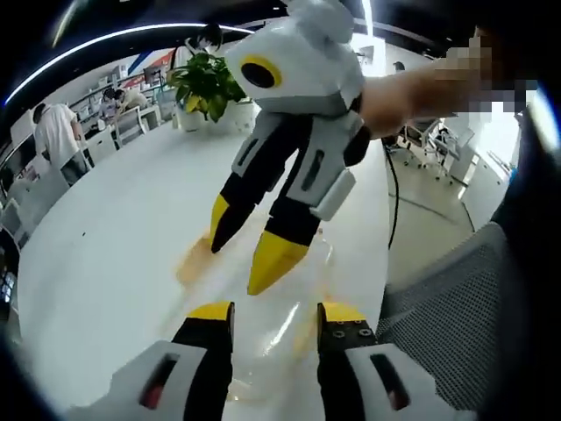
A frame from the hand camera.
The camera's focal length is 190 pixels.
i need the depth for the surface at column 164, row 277 21.9cm
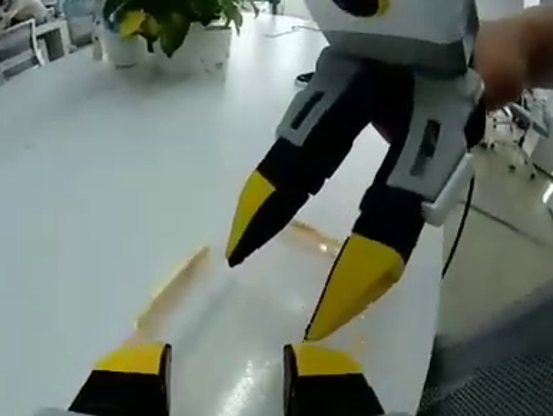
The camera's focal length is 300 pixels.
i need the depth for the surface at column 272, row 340 21.8cm
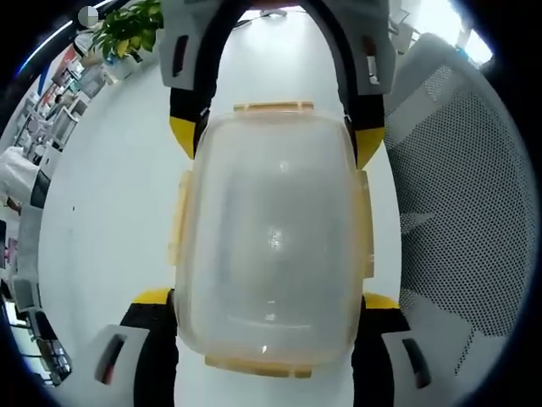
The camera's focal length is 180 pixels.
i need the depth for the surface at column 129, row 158 23.0cm
